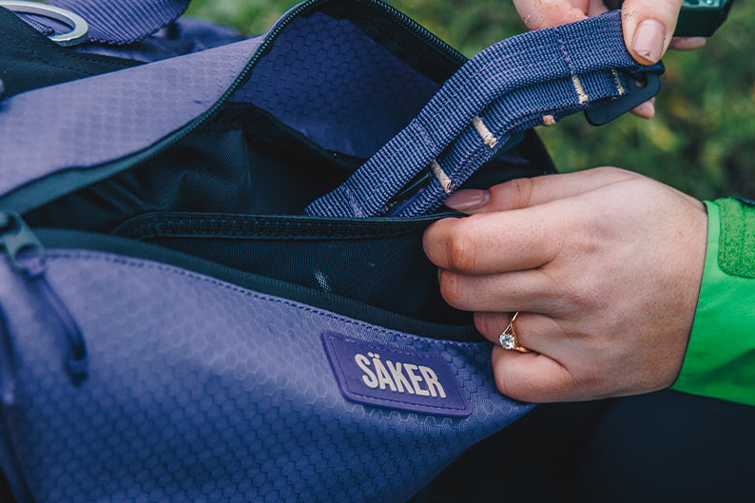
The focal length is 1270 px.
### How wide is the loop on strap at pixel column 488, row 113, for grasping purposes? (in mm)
30 mm wide.

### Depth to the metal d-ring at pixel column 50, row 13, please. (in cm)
I'd estimate 48 cm.

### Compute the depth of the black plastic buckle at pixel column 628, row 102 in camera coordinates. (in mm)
The depth is 482 mm.

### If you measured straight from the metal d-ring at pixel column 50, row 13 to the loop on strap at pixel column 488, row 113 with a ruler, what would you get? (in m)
The distance is about 0.17 m.

